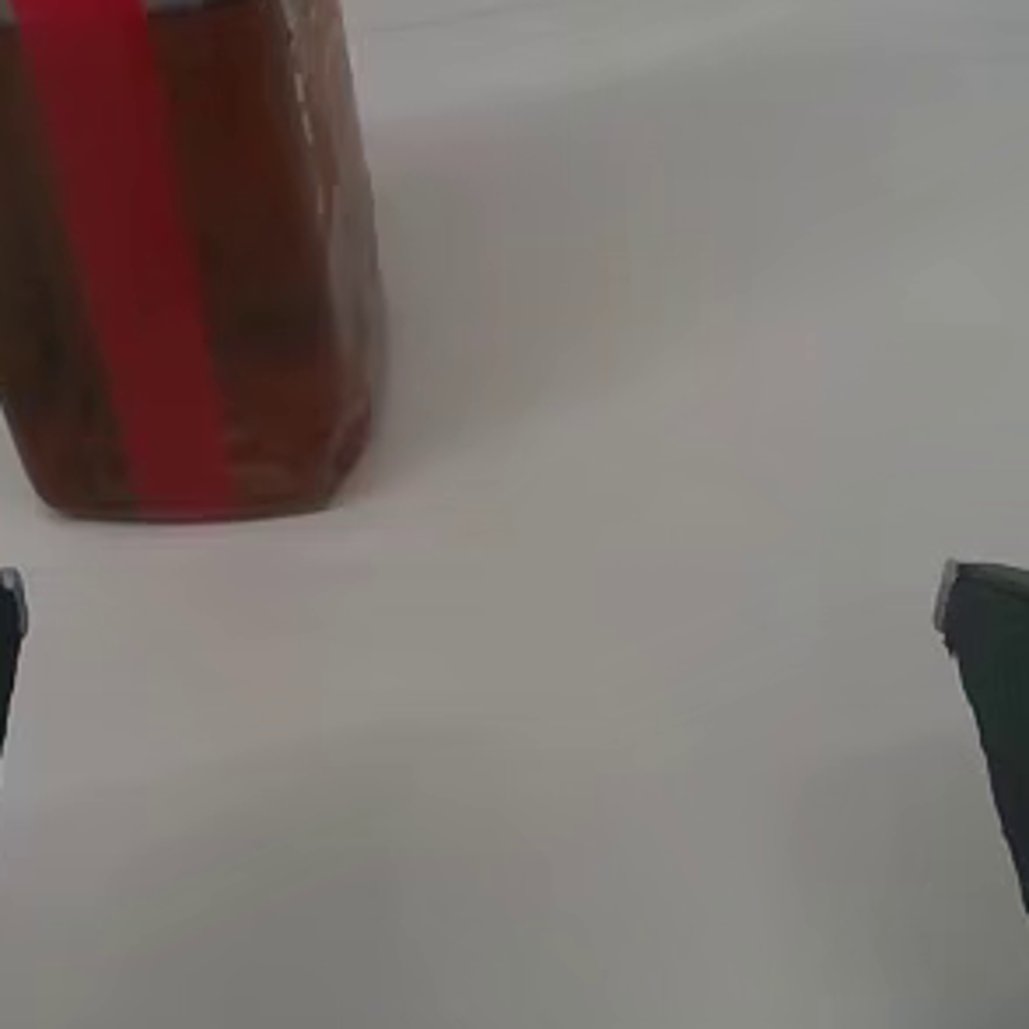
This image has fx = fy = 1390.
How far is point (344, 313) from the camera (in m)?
0.164
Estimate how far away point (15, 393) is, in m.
0.164
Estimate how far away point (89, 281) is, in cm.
15.3
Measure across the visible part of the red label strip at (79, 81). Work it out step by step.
Physical span ≈ 1.2 cm
Endpoints: (35, 93), (154, 62)
Apparent span = √((154 - 35)² + (93 - 62)²) = 123 px
